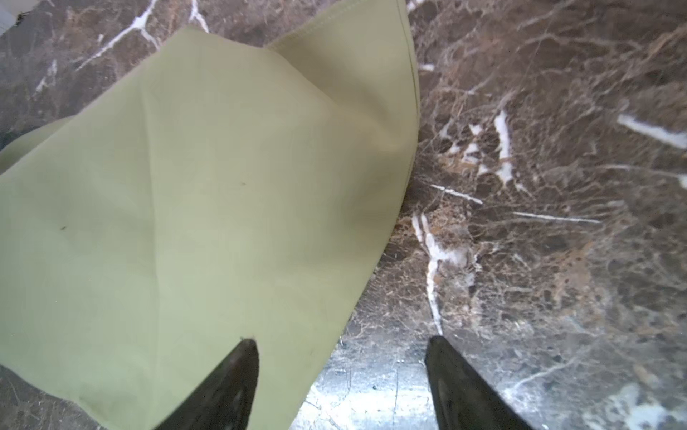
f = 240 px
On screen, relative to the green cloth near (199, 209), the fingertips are lower.
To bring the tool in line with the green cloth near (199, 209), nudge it left.
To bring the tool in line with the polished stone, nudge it right.
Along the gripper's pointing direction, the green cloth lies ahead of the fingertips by 3.5 inches.
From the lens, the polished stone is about 5.2 inches away.
